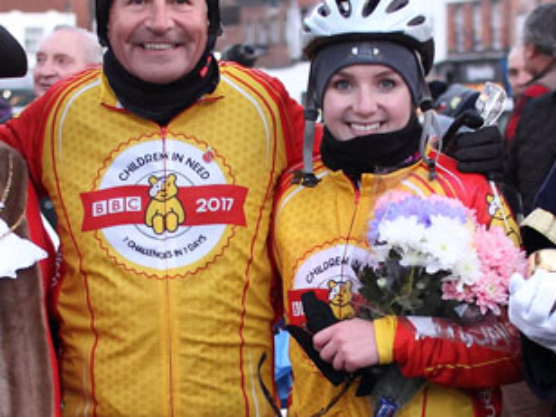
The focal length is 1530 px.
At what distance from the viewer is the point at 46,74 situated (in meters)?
7.18

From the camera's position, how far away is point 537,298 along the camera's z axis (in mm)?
2975

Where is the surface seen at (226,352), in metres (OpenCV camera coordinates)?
(-0.13, 0.36, 3.78)

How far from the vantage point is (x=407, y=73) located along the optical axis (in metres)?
3.75

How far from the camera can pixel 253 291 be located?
387 centimetres

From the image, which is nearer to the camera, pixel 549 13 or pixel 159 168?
pixel 159 168

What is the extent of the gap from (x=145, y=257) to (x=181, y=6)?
637 millimetres

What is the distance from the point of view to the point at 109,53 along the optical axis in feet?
13.1

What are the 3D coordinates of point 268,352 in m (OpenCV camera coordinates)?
(-0.03, 0.37, 3.91)

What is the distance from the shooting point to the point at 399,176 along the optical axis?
3.77m

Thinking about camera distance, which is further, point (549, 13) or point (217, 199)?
point (549, 13)

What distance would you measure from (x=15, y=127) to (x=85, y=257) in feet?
1.59

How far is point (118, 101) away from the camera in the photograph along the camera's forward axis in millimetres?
3937

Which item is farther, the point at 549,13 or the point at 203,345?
the point at 549,13

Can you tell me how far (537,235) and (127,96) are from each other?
1.10 metres

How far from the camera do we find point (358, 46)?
375 centimetres

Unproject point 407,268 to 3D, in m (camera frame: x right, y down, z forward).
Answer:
(0.30, 0.14, 3.50)

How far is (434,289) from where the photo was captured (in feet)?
11.5

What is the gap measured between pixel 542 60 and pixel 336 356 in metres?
3.99

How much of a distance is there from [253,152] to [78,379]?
0.72 meters

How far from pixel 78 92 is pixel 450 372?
4.12 feet
